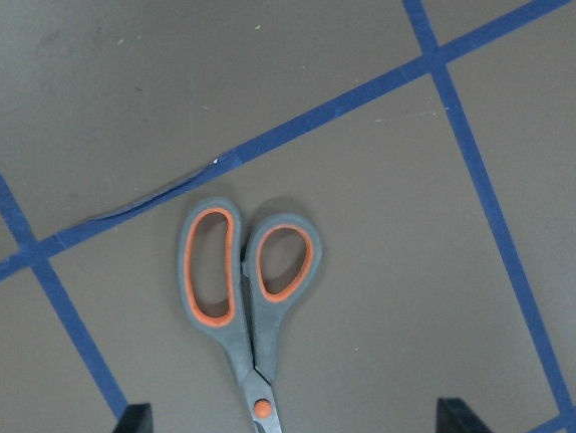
Q: Give me the side offset to the handle near column 227, row 327, measured from the fingertips. Give it in cm. Tell me briefly.
A: Close to 2.9 cm to the left.
Q: How far to go forward till I'm level with the handle near column 227, row 327 (cm)? Tell me briefly.
A: Approximately 9.2 cm.
Q: What's the tool-frame vertical offset between the gripper's line and the handle near column 227, row 327 (cm)? Tell me briefly.
A: About 0.3 cm up.
